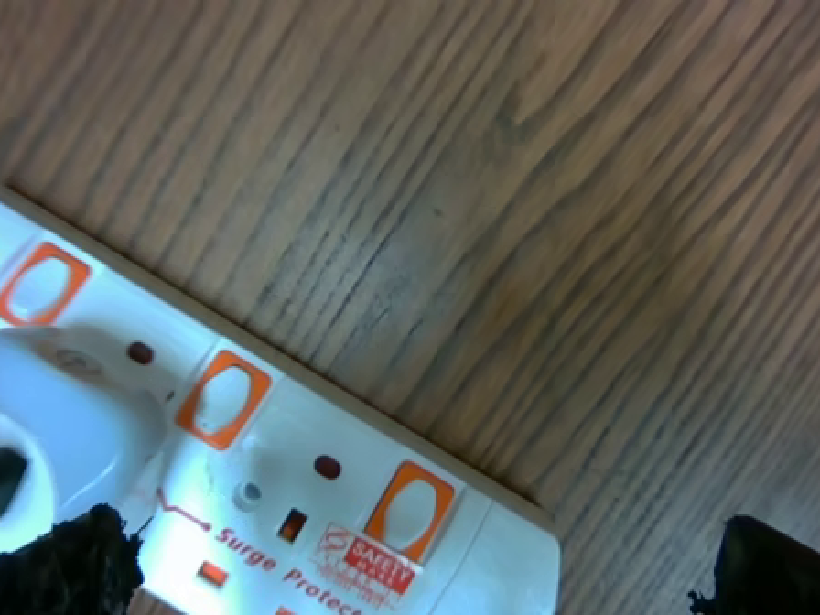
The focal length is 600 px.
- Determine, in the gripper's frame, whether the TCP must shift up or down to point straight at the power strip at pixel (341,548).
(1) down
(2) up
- (1)
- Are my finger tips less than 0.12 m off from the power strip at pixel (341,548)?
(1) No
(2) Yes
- (2)
